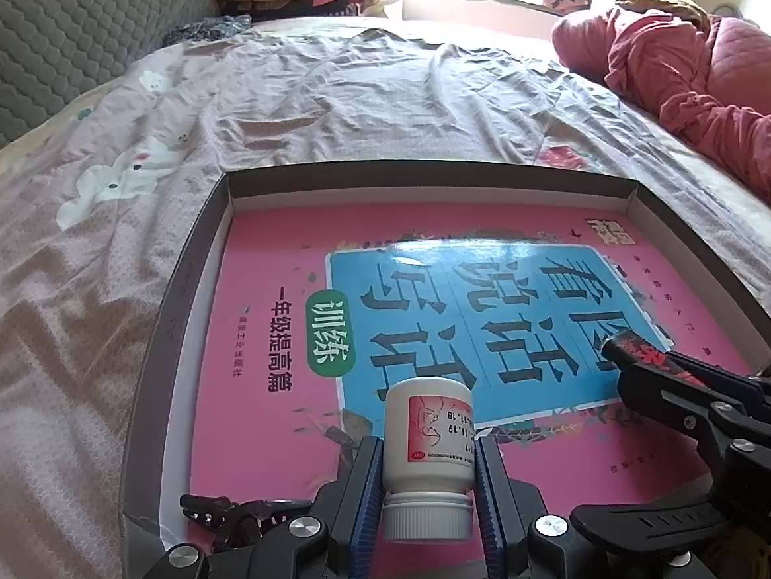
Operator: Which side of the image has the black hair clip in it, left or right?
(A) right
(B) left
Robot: (B) left
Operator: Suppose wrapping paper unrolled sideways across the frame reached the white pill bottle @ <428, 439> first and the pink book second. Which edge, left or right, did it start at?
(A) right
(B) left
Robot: (A) right
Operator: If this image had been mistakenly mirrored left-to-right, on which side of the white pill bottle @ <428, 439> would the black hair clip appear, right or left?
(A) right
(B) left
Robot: (A) right
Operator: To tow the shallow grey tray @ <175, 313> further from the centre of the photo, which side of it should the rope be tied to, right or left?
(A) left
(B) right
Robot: (A) left
